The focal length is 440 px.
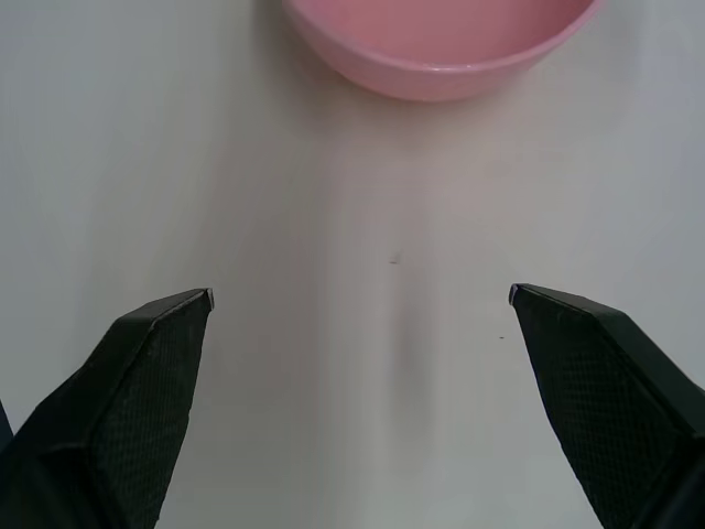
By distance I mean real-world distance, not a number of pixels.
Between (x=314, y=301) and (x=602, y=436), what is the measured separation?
13.3cm

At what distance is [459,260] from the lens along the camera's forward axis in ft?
0.634

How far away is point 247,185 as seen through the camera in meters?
0.197

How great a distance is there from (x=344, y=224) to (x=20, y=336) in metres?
0.149

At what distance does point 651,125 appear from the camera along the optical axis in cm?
20.6

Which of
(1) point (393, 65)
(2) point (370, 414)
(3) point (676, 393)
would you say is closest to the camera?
(3) point (676, 393)

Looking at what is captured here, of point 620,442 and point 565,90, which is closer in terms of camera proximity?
point 620,442

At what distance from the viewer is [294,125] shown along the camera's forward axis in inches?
8.09

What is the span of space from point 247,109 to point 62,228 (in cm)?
10.1

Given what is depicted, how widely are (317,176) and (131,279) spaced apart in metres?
0.095

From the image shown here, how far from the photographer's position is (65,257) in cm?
19.3

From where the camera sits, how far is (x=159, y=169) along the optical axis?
0.655ft

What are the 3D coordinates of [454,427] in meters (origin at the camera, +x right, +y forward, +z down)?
(0.045, 0.180, 0.068)

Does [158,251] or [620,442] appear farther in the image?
[158,251]

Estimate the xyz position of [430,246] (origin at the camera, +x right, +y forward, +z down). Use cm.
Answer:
(3.7, 19.4, -0.8)

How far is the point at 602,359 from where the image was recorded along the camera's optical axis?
0.069m

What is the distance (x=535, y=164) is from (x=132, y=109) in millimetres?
191

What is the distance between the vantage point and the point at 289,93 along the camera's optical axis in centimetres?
20.6

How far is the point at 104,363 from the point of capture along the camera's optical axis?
6.5 cm

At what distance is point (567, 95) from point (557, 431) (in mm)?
180

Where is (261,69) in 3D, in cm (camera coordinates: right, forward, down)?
(-4.1, 20.6, -9.3)

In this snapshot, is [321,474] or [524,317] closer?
[524,317]

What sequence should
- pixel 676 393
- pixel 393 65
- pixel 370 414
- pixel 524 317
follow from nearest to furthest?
1. pixel 676 393
2. pixel 524 317
3. pixel 393 65
4. pixel 370 414
